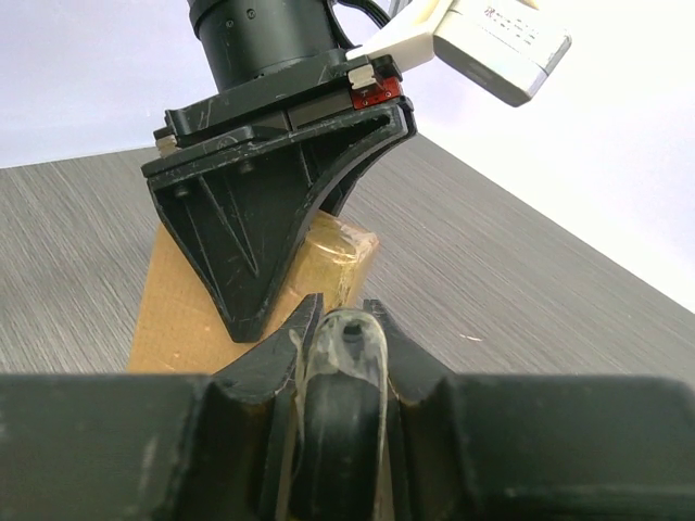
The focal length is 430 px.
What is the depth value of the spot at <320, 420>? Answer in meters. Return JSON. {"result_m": 0.08}
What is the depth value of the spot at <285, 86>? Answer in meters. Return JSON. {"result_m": 0.15}
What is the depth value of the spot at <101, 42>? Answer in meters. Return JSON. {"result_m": 0.49}
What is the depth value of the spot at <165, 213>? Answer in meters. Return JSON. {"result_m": 0.16}
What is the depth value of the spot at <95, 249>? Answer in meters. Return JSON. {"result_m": 0.39}
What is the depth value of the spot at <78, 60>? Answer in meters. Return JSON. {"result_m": 0.48}
